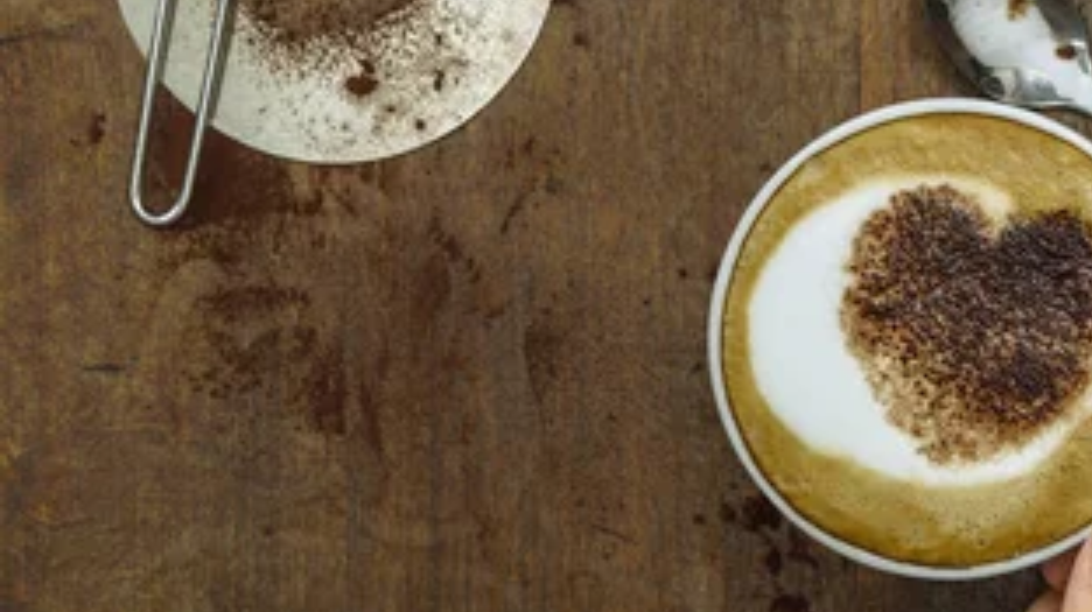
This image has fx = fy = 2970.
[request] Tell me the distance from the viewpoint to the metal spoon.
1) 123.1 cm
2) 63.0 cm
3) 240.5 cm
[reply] 2) 63.0 cm
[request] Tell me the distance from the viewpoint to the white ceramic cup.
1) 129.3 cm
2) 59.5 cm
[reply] 2) 59.5 cm
